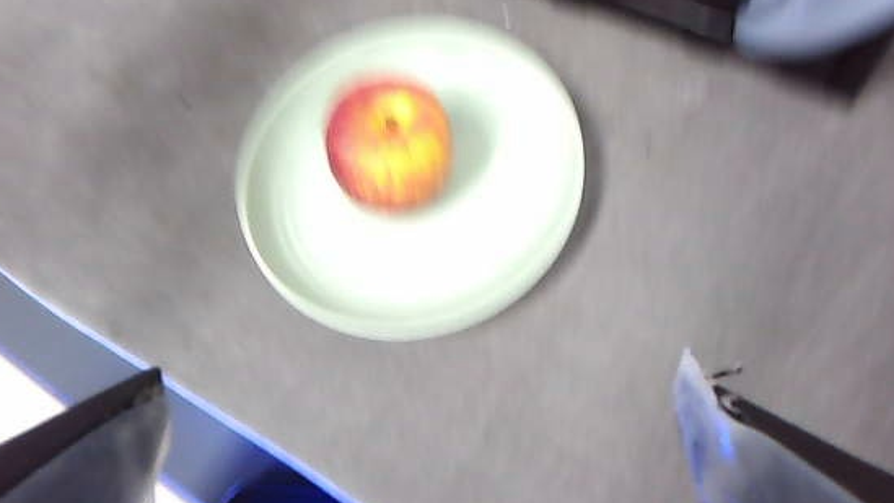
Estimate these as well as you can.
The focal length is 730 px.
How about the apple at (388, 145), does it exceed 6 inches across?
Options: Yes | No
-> No
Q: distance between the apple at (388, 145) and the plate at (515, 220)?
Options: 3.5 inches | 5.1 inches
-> 3.5 inches
